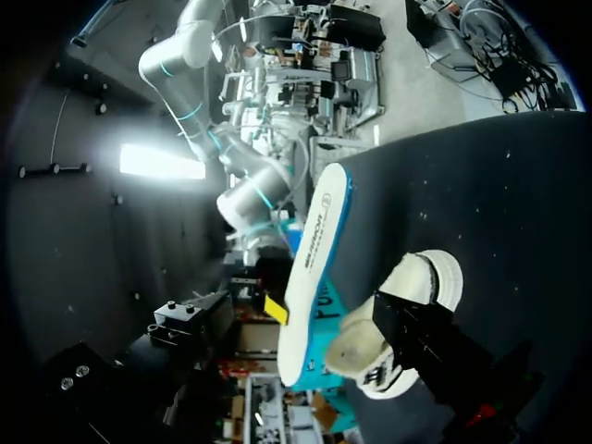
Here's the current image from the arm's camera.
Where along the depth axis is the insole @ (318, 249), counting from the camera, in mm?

157

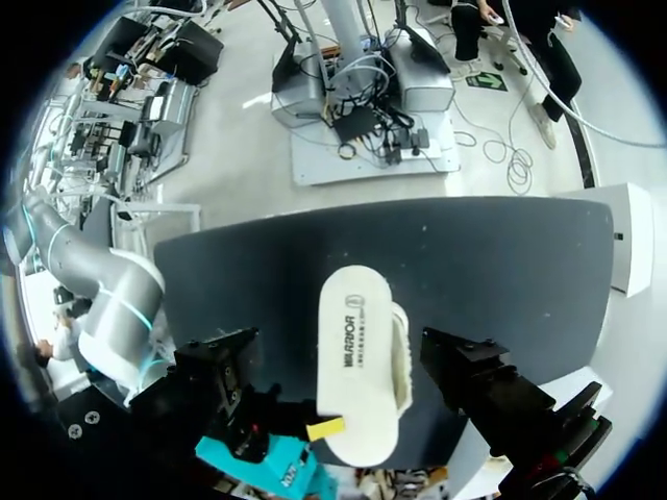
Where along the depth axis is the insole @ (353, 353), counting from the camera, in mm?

188

